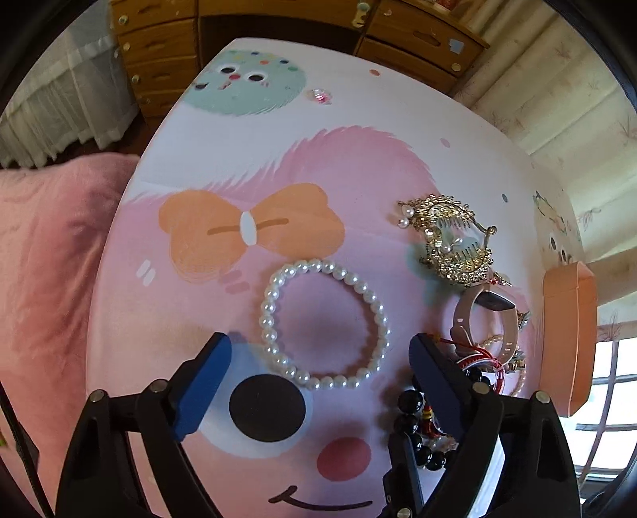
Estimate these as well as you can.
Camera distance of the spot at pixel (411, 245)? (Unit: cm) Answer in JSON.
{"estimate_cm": 15.4}

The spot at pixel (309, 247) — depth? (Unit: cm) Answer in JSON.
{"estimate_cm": 13.9}

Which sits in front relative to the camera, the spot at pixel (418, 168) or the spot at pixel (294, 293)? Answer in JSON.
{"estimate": "spot at pixel (294, 293)"}

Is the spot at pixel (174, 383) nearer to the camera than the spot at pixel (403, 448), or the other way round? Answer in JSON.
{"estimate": "spot at pixel (174, 383)"}

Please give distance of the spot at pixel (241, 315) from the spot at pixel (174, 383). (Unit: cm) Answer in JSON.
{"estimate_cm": 5.7}

